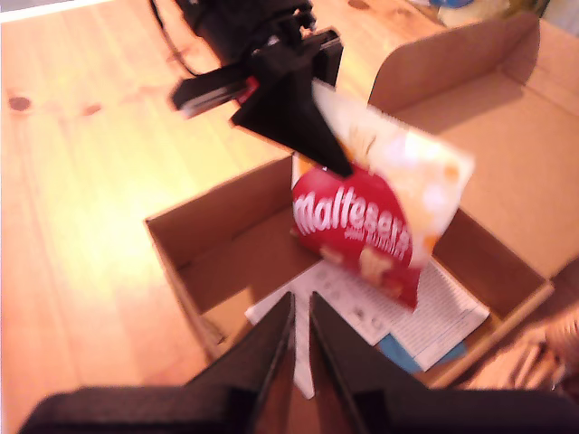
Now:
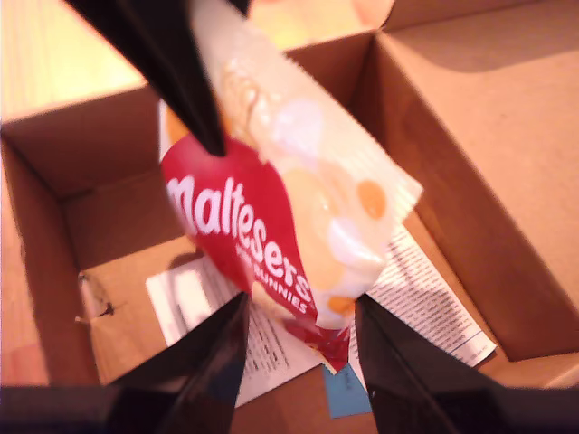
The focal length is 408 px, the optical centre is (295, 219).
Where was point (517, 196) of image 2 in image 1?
[472, 206]
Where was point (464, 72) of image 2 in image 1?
hidden
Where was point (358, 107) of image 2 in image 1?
hidden
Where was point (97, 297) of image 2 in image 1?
[212, 332]
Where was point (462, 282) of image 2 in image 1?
[457, 276]
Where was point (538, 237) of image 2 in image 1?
[491, 227]
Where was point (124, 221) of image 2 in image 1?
[218, 278]
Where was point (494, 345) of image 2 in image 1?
[489, 312]
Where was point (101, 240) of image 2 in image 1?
[206, 293]
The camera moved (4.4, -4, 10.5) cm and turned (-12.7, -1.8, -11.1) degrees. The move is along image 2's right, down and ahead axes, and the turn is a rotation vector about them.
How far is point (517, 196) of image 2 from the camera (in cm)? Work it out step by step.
In image 1: (472, 206)
Lens distortion: small
Corrected for the turn = (472, 206) rotated by (12.7, 1.8, 11.1) degrees = (500, 151)
Disparity in y = 151 − 196 = -45 px
Pixels from centre = 151 − 219 = -68 px
Depth = (focal length × move down − pixels from centre × move ahead) ÷ disparity = (408 × (-4) − (-68) × 10.5) ÷ (-45) = (-1632 − (-714)) ÷ (-45) = -918 ÷ (-45) = 20.4 cm
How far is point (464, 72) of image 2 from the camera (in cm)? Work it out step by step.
In image 1: hidden, so can't triangulate
Estimated depth ≈ 22.9 cm
